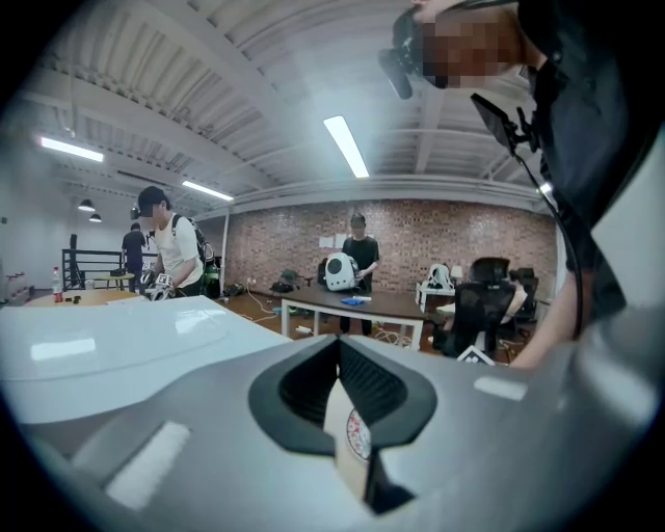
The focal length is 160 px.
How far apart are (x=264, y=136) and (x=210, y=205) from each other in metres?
3.531

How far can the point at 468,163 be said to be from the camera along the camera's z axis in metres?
2.045

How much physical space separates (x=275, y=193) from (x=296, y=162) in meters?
0.987

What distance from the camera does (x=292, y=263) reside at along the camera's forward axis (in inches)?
138.28

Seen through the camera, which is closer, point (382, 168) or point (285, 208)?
point (382, 168)

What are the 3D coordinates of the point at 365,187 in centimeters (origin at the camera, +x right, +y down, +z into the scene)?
(61.7, -146.1, 298.8)

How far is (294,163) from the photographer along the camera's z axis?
2803 mm

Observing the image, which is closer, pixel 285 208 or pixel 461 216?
pixel 461 216

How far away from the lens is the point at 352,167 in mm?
1937

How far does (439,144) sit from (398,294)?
7.694 ft

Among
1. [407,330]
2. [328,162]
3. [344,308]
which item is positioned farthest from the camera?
[328,162]

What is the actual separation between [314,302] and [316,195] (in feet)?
9.151

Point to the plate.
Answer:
[357, 437]

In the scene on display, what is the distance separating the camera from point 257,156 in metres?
2.477

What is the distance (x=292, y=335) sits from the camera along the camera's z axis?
1.998 meters

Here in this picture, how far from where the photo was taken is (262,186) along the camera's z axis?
317.4 cm

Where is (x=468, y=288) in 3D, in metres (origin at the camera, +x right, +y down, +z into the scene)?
(0.911, 0.198, 0.875)

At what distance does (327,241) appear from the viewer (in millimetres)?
3262
